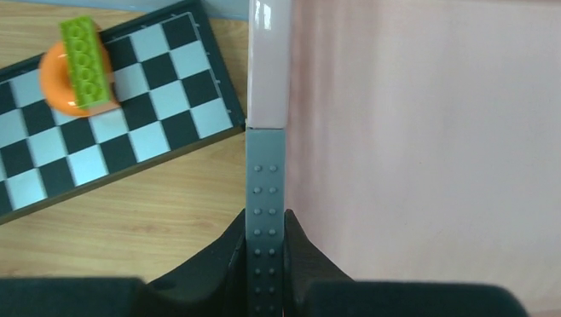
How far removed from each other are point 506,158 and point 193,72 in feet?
1.024

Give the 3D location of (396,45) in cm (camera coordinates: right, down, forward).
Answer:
(6.2, -6.0, 19.7)

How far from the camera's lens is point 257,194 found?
0.104 metres

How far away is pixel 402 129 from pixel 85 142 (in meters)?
0.340

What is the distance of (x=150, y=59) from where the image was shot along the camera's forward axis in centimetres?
40.8

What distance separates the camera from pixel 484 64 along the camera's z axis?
207 millimetres

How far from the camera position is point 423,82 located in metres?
0.202

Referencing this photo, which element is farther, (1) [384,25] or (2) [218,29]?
(2) [218,29]

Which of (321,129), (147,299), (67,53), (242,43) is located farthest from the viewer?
(242,43)

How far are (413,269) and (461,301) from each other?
194 millimetres

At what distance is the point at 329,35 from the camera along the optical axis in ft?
0.620

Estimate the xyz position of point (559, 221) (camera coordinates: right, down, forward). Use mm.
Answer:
(178, 40, 229)

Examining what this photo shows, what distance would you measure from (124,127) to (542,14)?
37.4 cm

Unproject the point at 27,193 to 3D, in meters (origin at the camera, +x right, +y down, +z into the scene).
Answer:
(-0.272, 0.038, 0.392)

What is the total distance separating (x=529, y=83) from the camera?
21.4 cm

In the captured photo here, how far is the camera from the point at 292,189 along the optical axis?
0.622 feet

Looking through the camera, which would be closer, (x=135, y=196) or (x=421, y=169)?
(x=421, y=169)

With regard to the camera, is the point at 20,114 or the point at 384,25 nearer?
the point at 384,25

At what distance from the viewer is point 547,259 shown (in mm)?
231

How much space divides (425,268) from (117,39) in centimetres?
38.9

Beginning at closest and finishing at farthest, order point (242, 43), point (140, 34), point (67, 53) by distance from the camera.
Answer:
point (67, 53), point (140, 34), point (242, 43)

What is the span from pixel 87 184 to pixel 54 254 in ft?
0.330

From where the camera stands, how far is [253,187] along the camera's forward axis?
10.4 cm
